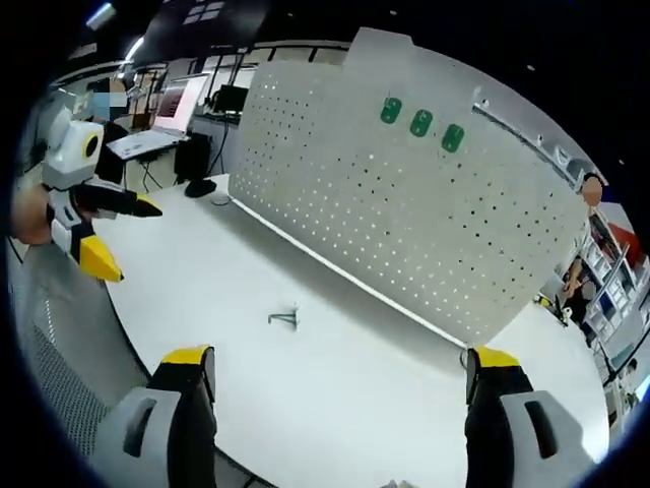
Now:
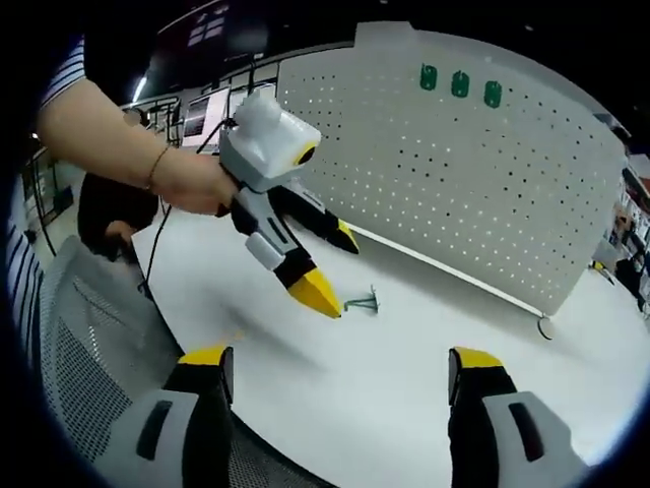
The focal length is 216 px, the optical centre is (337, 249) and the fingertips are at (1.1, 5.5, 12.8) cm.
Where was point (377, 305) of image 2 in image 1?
[296, 321]
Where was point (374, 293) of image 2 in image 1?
[295, 309]
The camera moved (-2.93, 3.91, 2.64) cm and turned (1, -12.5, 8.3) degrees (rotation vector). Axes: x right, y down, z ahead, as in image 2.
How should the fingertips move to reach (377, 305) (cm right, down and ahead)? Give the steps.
Match in image 1: (296, 321)
Lens distortion: too large to triangulate
Estimated depth ≈ 27.0 cm
Right of the camera ≈ 5.1 cm
Down from the camera ≈ 7.3 cm
From the fingertips = (right, down, depth) - fingertips = (5.1, 7.3, 27.0) - (1.1, 5.5, 12.8) = (4.0, 1.8, 14.2) cm
Between the fingers? no
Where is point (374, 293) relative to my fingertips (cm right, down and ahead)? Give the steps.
Match in image 1: (295, 309)
Lens distortion: too large to triangulate
Estimated depth ≈ 28.8 cm
Right of the camera = (x - centre x) · depth / focal length = (374 - 337) · 28.8 / 216 = 4.9 cm
Down from the camera = (y - centre y) · depth / focal length = (293 - 249) · 28.8 / 216 = 5.9 cm
From the fingertips = (right, down, depth) - fingertips = (4.9, 5.9, 28.8) - (1.1, 5.5, 12.8) = (3.8, 0.4, 16.0) cm
Between the fingers? no
